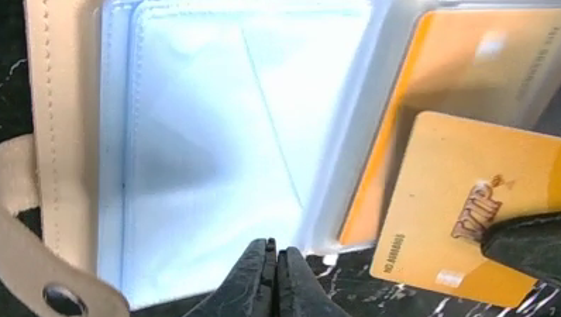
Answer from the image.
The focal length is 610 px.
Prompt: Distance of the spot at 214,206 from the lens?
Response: 16.7 centimetres

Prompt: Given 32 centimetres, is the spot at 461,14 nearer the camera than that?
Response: Yes

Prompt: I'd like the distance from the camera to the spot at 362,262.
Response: 23.7 centimetres

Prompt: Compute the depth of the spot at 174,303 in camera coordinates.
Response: 20.0 centimetres

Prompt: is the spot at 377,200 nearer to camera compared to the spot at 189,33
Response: No

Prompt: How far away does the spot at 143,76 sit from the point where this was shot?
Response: 13.3 centimetres

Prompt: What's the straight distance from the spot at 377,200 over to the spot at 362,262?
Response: 5.2 centimetres

